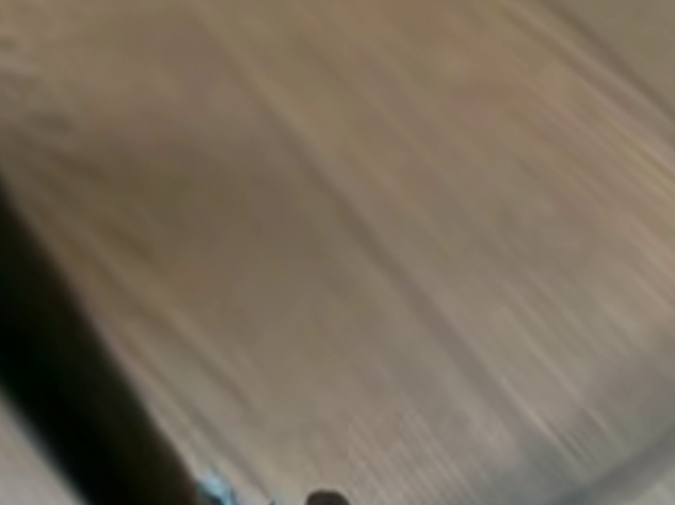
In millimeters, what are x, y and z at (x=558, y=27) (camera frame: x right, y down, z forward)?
(117, -121, 552)

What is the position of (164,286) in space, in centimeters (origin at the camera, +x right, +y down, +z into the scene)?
(-7.8, 1.5, 46.8)

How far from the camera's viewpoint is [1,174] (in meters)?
0.49

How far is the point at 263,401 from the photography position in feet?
1.46

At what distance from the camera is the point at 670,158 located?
51.6 centimetres

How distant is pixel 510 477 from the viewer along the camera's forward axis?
0.44 m

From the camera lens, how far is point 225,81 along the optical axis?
52.4 cm

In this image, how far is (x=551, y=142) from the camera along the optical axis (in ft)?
1.70

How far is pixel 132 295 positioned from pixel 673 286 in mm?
245

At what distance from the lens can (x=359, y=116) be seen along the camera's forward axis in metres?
0.52

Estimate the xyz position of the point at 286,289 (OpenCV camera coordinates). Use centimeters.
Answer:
(-2.3, 1.6, 47.1)

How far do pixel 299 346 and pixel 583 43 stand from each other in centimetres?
22.8

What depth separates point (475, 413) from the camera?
449 mm

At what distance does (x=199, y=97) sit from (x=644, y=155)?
0.22m

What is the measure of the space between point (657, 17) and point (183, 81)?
0.23 metres

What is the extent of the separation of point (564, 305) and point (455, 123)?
0.352ft

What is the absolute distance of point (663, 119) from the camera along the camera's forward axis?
1.727ft

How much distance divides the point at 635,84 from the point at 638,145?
37 mm
